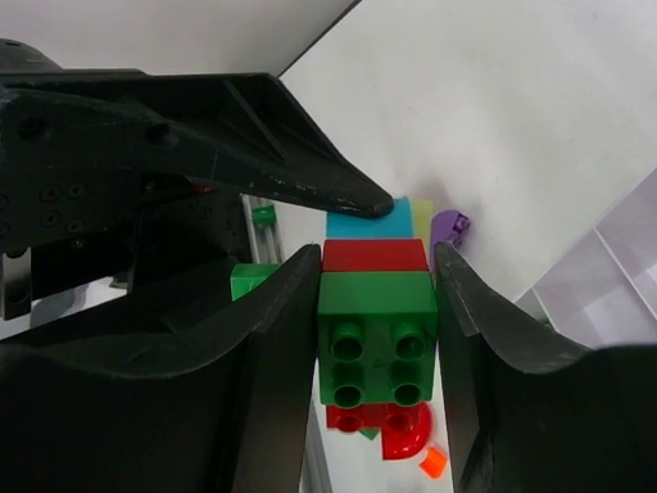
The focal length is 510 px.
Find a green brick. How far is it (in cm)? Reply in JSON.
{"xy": [376, 316], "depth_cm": 12.7}
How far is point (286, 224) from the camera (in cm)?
59.1
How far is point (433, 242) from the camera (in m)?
0.417
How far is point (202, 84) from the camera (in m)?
0.187
